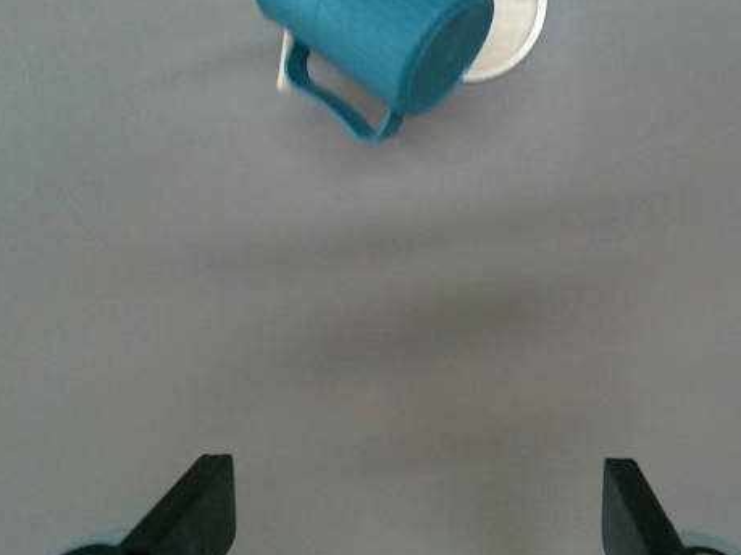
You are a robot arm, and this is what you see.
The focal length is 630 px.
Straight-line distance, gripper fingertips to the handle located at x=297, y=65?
0.315 metres.
